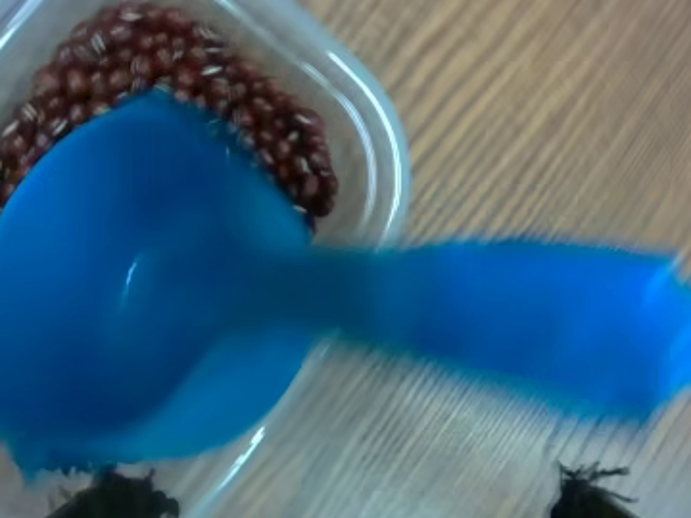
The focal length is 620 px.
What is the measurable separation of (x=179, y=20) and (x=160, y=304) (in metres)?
0.080

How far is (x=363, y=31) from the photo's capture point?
236 mm

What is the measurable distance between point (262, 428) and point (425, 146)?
5.10 inches

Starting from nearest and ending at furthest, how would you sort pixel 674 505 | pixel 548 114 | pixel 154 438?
pixel 154 438, pixel 548 114, pixel 674 505

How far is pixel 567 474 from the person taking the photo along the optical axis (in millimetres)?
293

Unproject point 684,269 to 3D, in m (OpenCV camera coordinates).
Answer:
(0.164, 0.005, 0.296)

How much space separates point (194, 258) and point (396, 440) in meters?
0.135

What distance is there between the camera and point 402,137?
0.805ft

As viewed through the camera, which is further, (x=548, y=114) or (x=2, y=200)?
(x=548, y=114)

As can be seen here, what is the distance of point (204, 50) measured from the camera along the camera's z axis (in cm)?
18.2

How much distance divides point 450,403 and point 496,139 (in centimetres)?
11.5

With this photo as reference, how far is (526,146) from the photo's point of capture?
263 mm

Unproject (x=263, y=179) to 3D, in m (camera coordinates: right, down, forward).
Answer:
(-0.024, -0.024, 0.188)

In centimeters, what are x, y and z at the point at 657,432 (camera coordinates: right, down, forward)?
(15.7, 8.7, 30.6)

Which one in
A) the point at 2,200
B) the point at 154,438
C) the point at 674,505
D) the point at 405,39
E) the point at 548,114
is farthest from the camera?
the point at 674,505

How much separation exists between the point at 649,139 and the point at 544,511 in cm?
18.1

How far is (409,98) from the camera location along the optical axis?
0.803 ft

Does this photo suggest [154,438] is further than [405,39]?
No

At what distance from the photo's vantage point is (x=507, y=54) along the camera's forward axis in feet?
0.836

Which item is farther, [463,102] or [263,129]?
[463,102]

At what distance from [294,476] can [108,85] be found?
0.164m

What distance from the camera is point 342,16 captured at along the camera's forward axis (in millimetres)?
233

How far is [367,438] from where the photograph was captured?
10.23 inches
